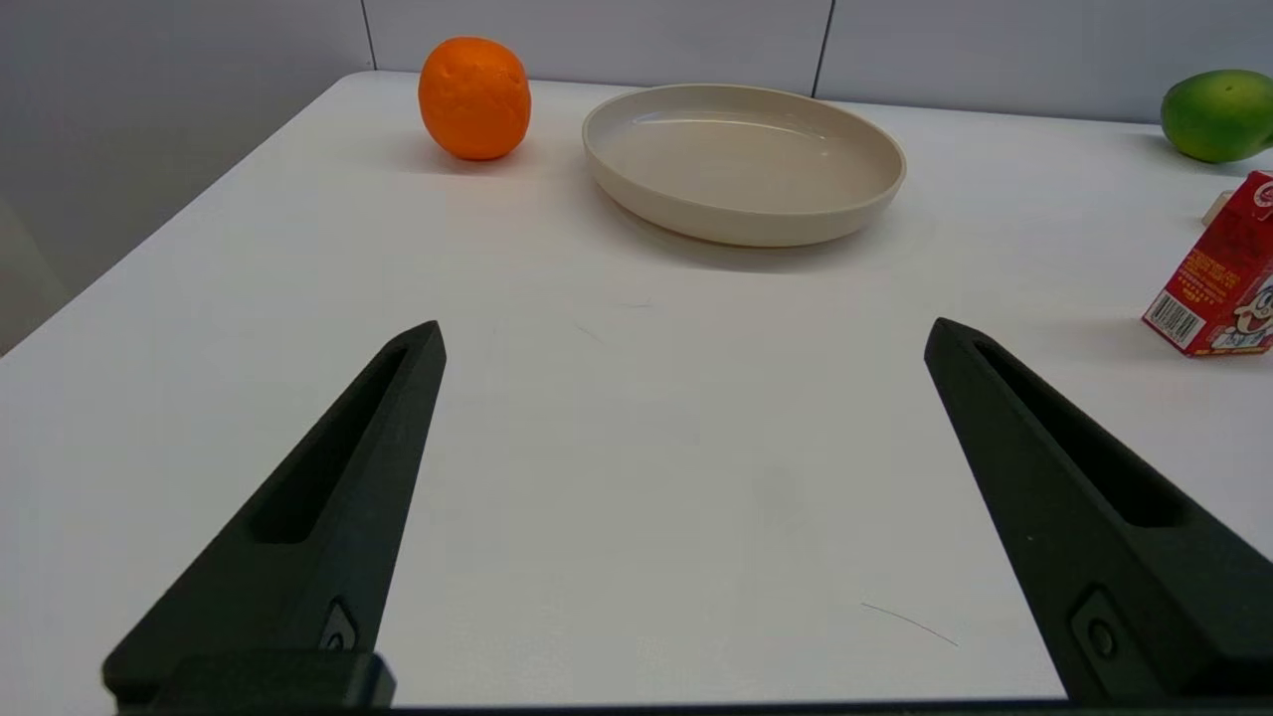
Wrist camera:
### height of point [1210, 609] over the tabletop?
Its height is 5.5 in.

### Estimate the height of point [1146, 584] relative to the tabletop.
Its height is 5.4 in.

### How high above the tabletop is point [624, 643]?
Its height is 0.0 in.

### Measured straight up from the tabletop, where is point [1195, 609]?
Its height is 5.5 in.

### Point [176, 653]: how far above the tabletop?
It's 5.4 in up.

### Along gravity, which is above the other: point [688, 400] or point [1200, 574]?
It's point [1200, 574].

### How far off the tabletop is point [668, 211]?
It's 1.0 in up.

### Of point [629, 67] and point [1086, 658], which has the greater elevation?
Point [1086, 658] is higher.

